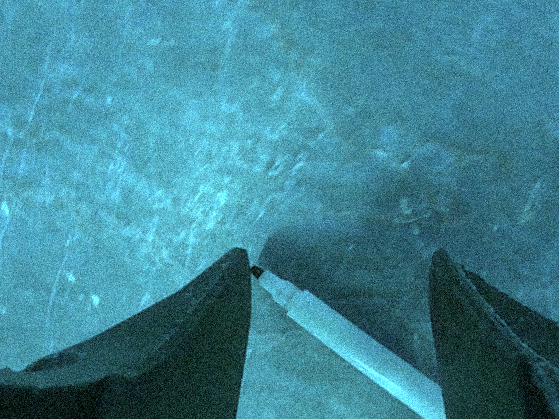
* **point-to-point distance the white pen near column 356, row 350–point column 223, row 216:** 5.5cm.
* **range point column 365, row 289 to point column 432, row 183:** 3.6cm.
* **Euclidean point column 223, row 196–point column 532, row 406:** 11.3cm.
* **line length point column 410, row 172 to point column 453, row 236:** 2.2cm.
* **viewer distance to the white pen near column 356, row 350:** 15.9cm.
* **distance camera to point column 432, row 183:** 14.7cm.
